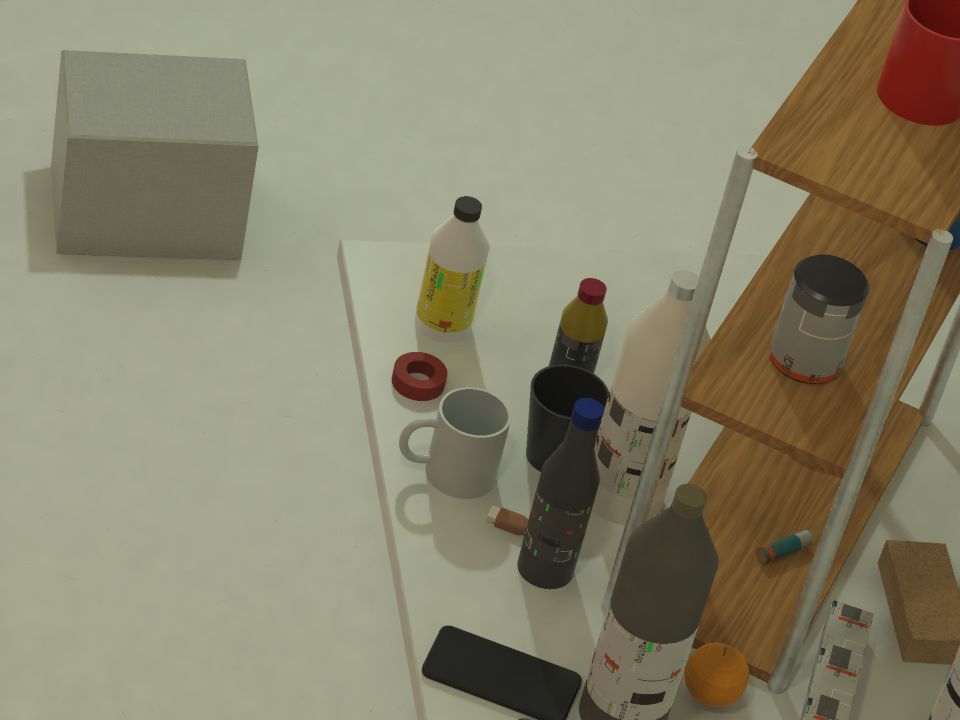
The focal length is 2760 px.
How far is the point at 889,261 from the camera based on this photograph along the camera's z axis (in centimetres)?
286.7

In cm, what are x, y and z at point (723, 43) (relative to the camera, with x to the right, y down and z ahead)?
(44.0, -57.2, 499.1)

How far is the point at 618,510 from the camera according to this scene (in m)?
2.939

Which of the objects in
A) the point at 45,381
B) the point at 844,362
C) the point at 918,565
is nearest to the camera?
the point at 844,362

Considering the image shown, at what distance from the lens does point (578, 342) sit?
9.940 ft

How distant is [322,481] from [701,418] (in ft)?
3.294

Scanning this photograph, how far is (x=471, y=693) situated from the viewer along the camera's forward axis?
2732mm

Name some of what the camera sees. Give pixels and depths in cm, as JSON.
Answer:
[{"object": "battery", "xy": [784, 547], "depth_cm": 292.5}, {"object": "can", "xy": [818, 319], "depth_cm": 264.0}]

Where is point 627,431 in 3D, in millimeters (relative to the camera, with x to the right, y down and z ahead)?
(153, 74, 2869)

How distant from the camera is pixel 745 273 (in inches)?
130.28

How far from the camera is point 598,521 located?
2.949 m

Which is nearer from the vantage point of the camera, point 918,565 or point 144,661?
point 918,565

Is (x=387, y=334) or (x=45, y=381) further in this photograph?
(x=45, y=381)

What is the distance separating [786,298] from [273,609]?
51.68 inches

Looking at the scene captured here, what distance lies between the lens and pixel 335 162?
4.535 m

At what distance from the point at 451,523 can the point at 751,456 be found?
0.364 metres

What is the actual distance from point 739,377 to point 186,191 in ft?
5.525

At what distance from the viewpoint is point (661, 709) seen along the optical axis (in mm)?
2693
